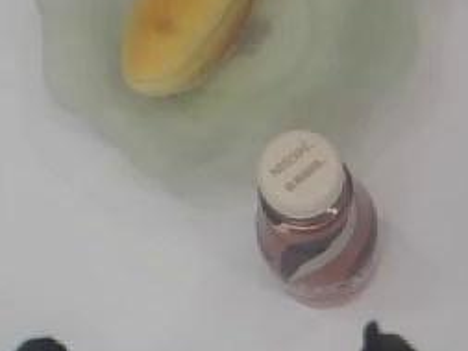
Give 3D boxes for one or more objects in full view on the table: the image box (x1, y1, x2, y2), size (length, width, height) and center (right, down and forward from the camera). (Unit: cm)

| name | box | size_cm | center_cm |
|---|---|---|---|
| glass bottle with white cap | [257, 131, 379, 307] | [4.7, 4.6, 16.6] | [4.0, 3.2, 41.4] |

